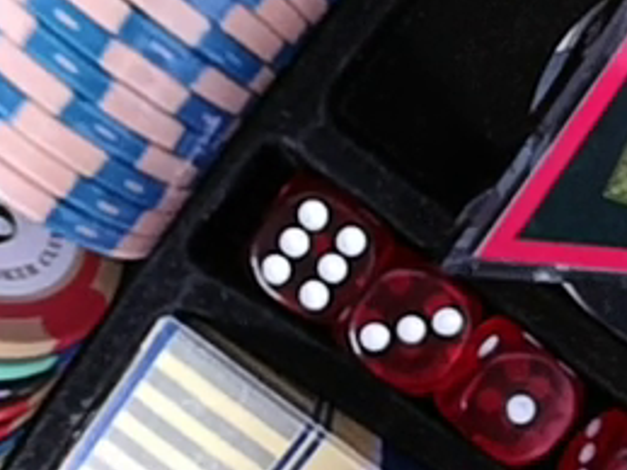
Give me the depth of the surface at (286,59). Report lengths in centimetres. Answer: 9.7 cm.
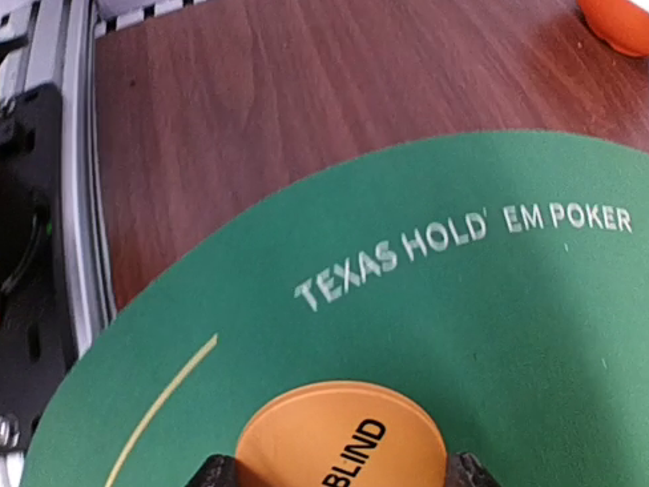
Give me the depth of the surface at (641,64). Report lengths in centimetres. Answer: 23.5 cm.
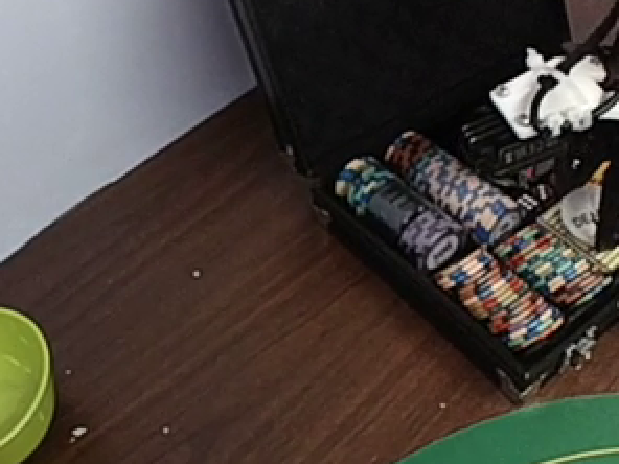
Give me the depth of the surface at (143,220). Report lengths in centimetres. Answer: 52.7 cm.
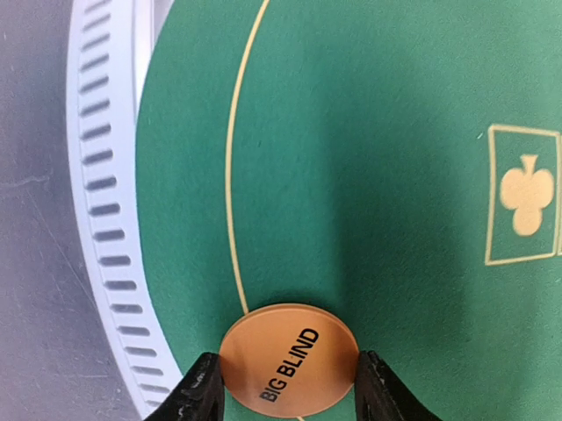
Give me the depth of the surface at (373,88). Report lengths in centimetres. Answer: 9.4 cm.
